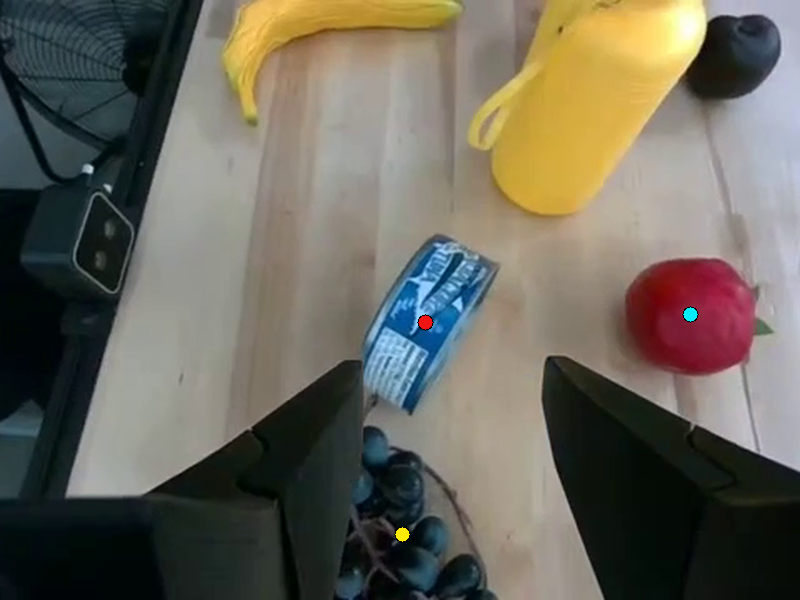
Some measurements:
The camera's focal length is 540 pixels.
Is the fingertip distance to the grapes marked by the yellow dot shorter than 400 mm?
Yes.
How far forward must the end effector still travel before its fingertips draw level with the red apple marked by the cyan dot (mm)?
154 mm.
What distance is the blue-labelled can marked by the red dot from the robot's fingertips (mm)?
119 mm.
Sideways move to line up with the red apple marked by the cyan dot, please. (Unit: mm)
127 mm to the right.
